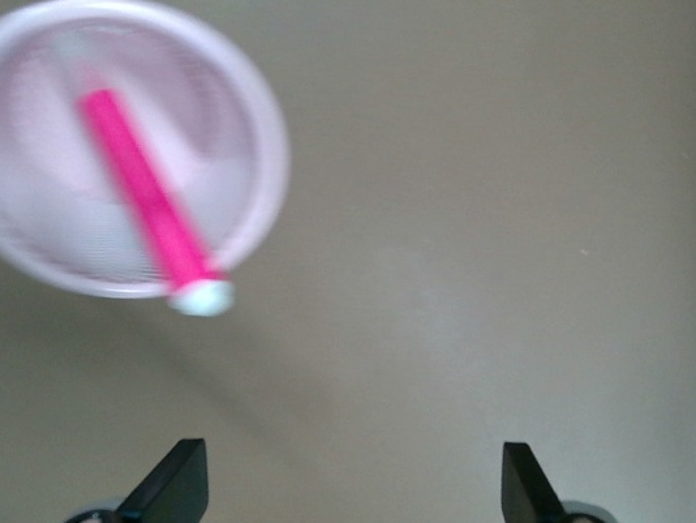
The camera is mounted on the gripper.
gap fingertips the pen near (145, 184): 12.6 cm.
remaining stroke from the jaw tips to the holder near (236, 101): 6.1 cm.
the holder near (236, 101) offset left or right of the jaws: Left 5.4 cm.
up-down alignment to the holder near (236, 101), tool frame: Up 12.4 cm.
